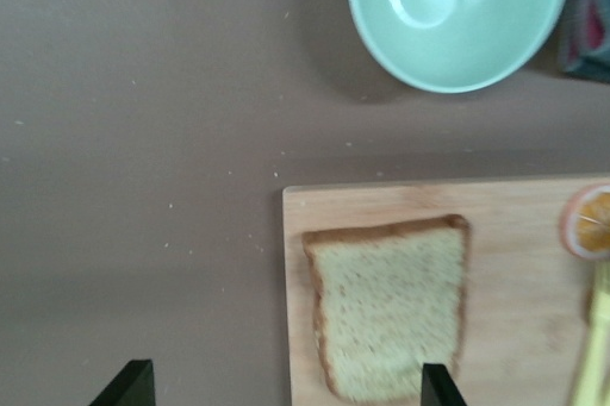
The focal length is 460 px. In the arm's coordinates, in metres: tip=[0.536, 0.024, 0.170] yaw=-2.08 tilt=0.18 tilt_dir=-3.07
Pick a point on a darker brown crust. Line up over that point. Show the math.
Darker brown crust: at (312, 239)
Spot straight below the gripper: (280, 230)
Gap right in the image ≈ 0.022 m
Gap up in the image ≈ -0.005 m
Image right, in the arm's axes = (cos(yaw), sin(yaw)) = (cos(-2.08), sin(-2.08)) = (-0.487, -0.873)
Image up, in the arm's axes = (-sin(yaw), cos(yaw)) = (0.873, -0.487)
Move = gap right × image right + gap up × image up = 0.022 × (-0.487, -0.873) + (-0.005) × (0.873, -0.487) = (-0.015, -0.017) m
Target = tip + move = (0.536, 0.024) + (-0.015, -0.017) = (0.521, 0.007) m
Length of the move = √((-0.015)² + (-0.017)²) = 0.023 m
Already lined up (within 0.02 m)? 0.023 ≥ 0.02, so no
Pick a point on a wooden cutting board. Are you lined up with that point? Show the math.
Wooden cutting board: at (527, 287)
Spot straight below the gripper: (280, 230)
Gap right in the image ≈ 0.187 m
Gap up in the image ≈ -0.054 m
Image right, in the arm's axes = (cos(yaw), sin(yaw)) = (cos(-2.08), sin(-2.08)) = (-0.487, -0.873)
Image up, in the arm's axes = (-sin(yaw), cos(yaw)) = (0.873, -0.487)
Move = gap right × image right + gap up × image up = 0.187 × (-0.487, -0.873) + (-0.054) × (0.873, -0.487) = (-0.138, -0.137) m
Target = tip + move = (0.536, 0.024) + (-0.138, -0.137) = (0.398, -0.113) m
Length of the move = √((-0.138)² + (-0.137)²) = 0.194 m
Lined up (within 0.02 m)? 0.194 ≥ 0.02, so no
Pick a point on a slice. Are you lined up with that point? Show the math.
Slice: at (388, 281)
Spot straight below the gripper: (280, 230)
Gap right in the image ≈ 0.074 m
Gap up in the image ≈ -0.036 m
Image right, in the arm's axes = (cos(yaw), sin(yaw)) = (cos(-2.08), sin(-2.08)) = (-0.487, -0.873)
Image up, in the arm's axes = (-sin(yaw), cos(yaw)) = (0.873, -0.487)
Move = gap right × image right + gap up × image up = 0.074 × (-0.487, -0.873) + (-0.036) × (0.873, -0.487) = (-0.067, -0.047) m
Target = tip + move = (0.536, 0.024) + (-0.067, -0.047) = (0.469, -0.023) m
Length of the move = √((-0.067)² + (-0.047)²) = 0.082 m
Lined up (within 0.02 m)? 0.082 ≥ 0.02, so no
